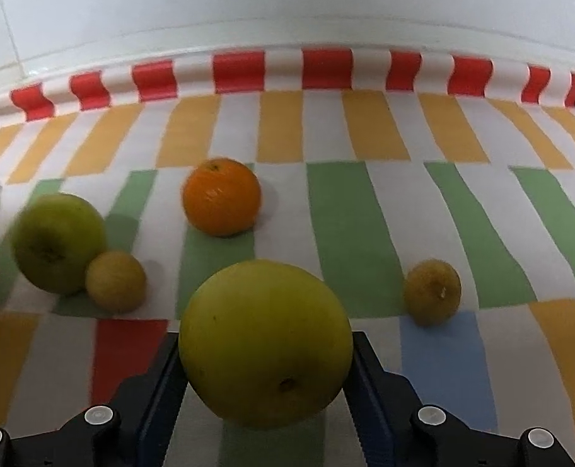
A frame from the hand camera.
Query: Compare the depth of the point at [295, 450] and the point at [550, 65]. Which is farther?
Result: The point at [550, 65].
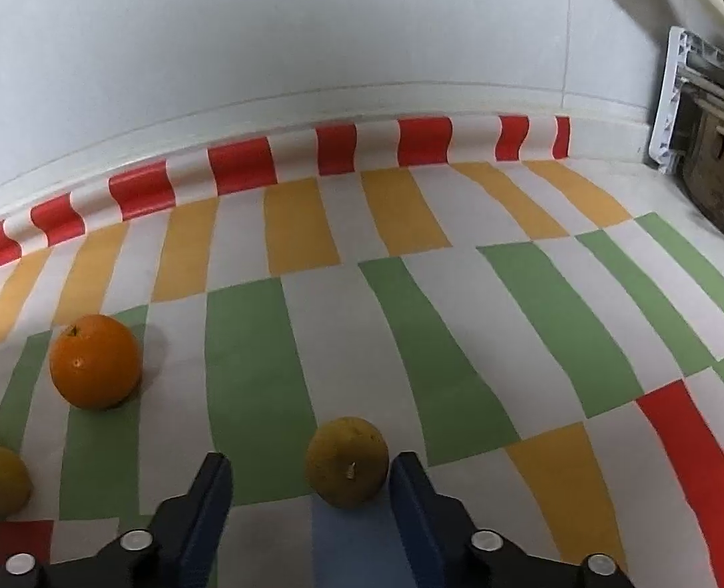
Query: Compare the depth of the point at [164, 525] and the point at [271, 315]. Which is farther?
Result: The point at [271, 315].
